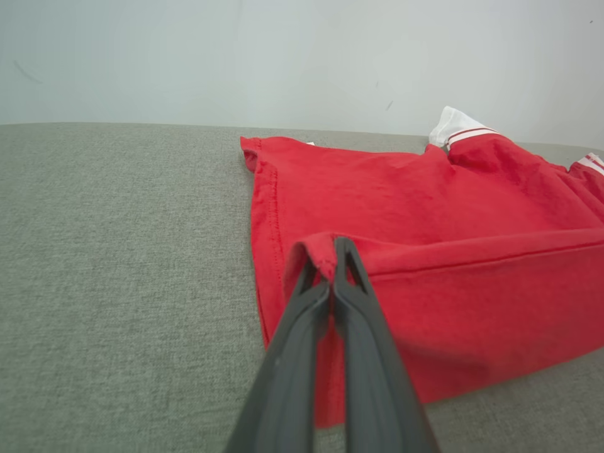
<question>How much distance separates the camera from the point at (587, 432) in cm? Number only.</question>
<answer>12.5</answer>
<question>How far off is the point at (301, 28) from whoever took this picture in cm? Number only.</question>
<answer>47.5</answer>
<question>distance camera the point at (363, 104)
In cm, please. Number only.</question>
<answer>55.1</answer>
